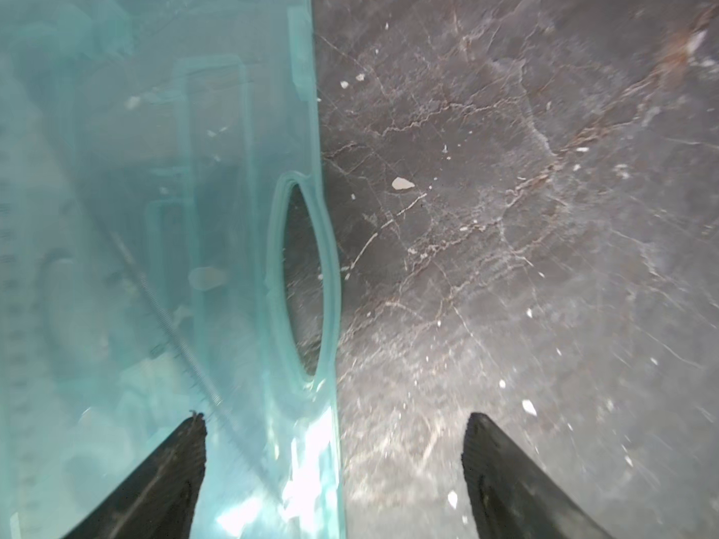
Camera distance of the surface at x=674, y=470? 0.159 m.
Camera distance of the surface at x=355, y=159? 0.143 m.
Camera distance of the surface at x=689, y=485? 0.160 m.
